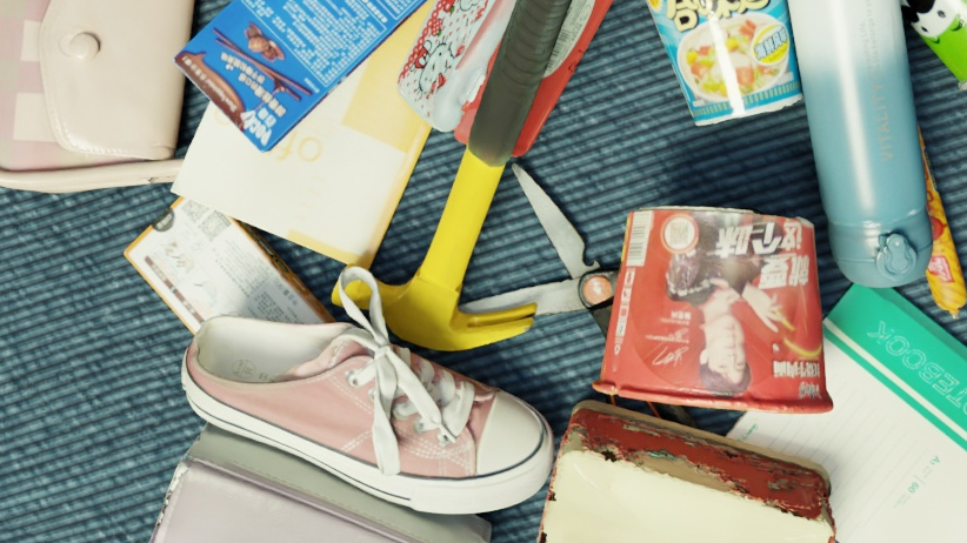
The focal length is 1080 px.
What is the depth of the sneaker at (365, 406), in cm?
66.1
